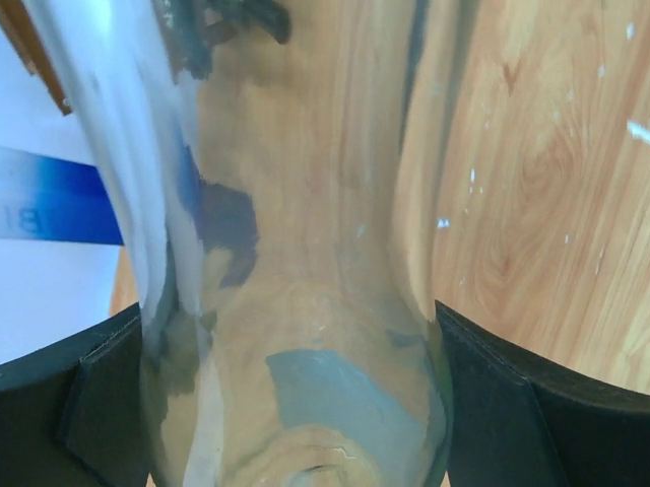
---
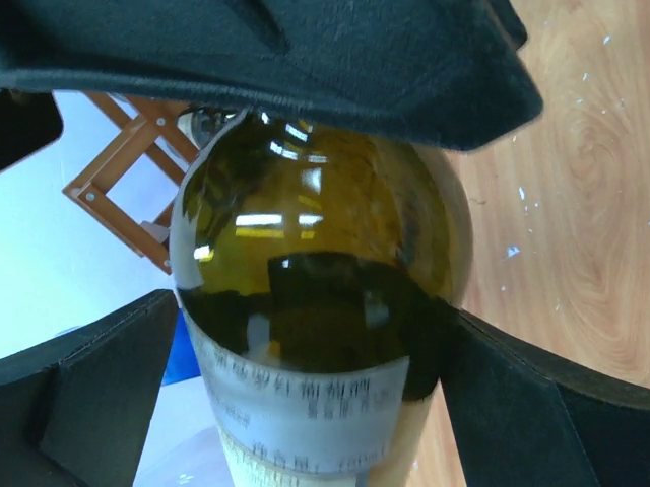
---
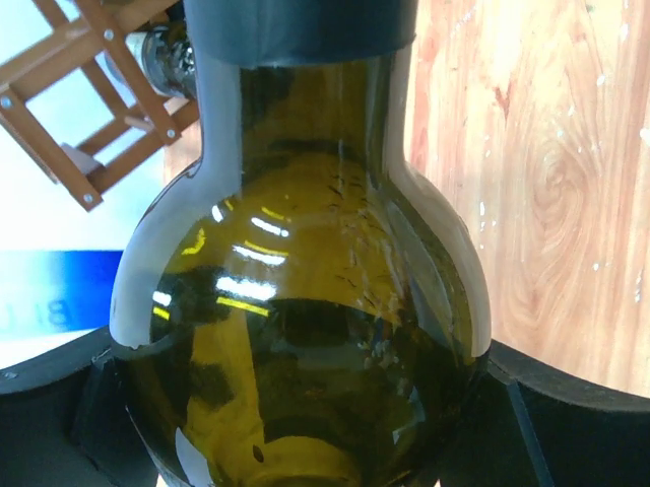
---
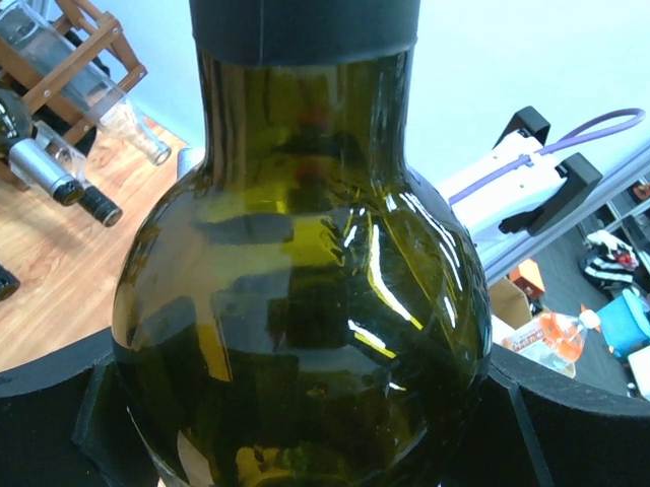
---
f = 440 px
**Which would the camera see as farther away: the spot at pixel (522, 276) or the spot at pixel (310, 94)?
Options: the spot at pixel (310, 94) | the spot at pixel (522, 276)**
the spot at pixel (522, 276)

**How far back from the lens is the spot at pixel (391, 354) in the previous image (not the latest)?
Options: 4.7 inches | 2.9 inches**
2.9 inches

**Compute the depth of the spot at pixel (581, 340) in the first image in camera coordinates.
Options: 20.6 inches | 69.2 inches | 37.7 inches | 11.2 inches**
11.2 inches

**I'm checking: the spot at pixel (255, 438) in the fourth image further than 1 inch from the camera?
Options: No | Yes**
Yes

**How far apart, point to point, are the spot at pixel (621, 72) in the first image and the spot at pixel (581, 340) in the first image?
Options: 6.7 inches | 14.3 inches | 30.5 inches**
6.7 inches

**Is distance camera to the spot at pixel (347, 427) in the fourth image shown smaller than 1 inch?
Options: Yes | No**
No

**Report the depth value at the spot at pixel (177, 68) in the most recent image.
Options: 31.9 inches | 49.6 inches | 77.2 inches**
31.9 inches

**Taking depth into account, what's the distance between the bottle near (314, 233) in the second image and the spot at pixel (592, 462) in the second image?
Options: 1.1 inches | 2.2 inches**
2.2 inches

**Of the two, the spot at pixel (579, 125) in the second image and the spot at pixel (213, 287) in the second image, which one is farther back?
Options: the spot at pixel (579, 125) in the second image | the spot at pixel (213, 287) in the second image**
the spot at pixel (579, 125) in the second image

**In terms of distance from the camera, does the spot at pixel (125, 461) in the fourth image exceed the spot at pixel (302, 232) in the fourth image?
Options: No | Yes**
Yes

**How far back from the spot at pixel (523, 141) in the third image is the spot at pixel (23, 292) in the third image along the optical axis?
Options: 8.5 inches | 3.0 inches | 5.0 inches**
3.0 inches

